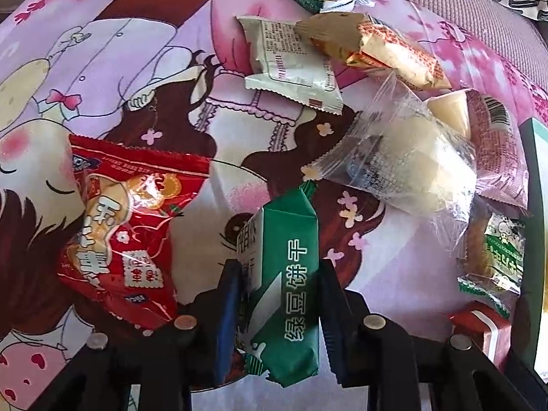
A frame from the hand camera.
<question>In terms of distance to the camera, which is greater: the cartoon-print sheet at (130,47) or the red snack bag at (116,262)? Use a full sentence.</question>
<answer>Measured from the camera, the farther of the cartoon-print sheet and the red snack bag at (116,262) is the cartoon-print sheet.</answer>
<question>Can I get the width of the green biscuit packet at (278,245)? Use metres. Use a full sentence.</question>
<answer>A gripper closing on the green biscuit packet at (278,245) needs an opening of about 0.026 m.</answer>
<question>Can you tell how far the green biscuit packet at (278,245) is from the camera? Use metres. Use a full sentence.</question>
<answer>The depth at the green biscuit packet at (278,245) is 0.108 m.</answer>
